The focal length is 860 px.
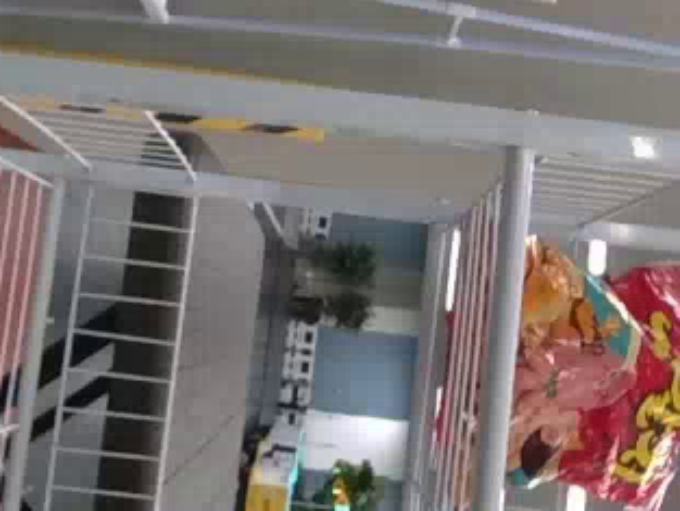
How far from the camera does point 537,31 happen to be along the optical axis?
163.3cm

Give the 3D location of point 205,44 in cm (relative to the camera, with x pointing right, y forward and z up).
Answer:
(-26.3, 164.5, 41.3)

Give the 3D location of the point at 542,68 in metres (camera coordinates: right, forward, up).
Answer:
(0.389, 1.643, 0.362)

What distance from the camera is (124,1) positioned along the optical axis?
1.64m

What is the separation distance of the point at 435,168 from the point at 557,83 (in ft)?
1.15

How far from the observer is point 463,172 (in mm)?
1908

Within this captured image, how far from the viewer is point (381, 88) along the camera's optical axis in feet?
5.37

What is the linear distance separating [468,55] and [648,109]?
359mm

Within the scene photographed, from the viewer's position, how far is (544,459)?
1.736 ft

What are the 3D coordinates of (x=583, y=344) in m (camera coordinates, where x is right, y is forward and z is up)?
(0.145, 0.518, -0.053)

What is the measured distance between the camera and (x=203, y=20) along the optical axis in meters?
1.57

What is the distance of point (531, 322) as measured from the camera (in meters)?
0.51

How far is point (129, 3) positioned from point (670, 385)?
139.0cm

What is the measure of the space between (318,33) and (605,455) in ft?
3.82

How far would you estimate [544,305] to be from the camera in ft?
1.69

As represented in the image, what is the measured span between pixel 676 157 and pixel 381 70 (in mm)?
1334

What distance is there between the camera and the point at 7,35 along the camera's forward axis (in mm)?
1635
